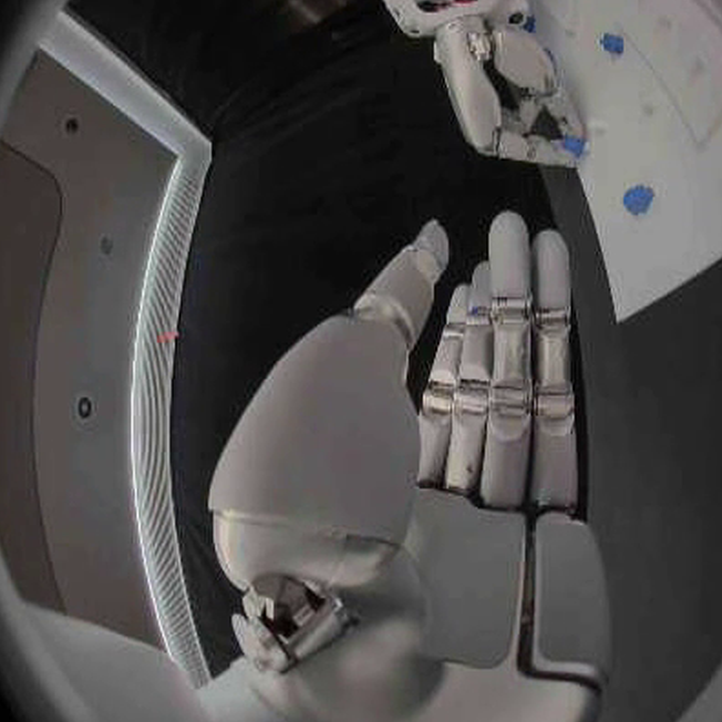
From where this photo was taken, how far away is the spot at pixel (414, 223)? 0.691 metres
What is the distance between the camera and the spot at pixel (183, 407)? 1.129 metres
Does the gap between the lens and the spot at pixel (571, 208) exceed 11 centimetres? yes
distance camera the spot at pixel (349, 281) 0.769 metres
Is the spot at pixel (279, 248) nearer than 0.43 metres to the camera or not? no
